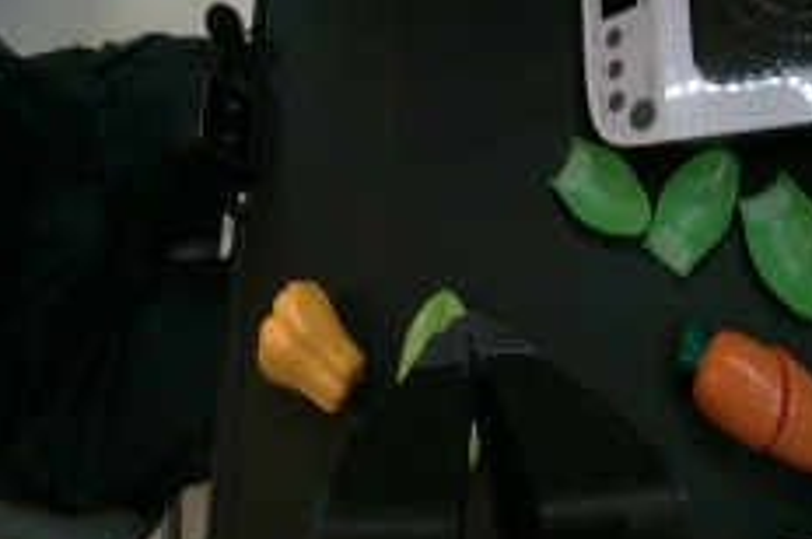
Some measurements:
<question>For a person standing opposite the camera and facing it, which side of the carrot is the yellow-orange pepper at (309, 341) on from their point of view, left or right?</question>
<answer>right</answer>
<question>If you rotated the image a half turn, which side of the carrot would the yellow-orange pepper at (309, 341) be on, left or right?</question>
<answer>right</answer>
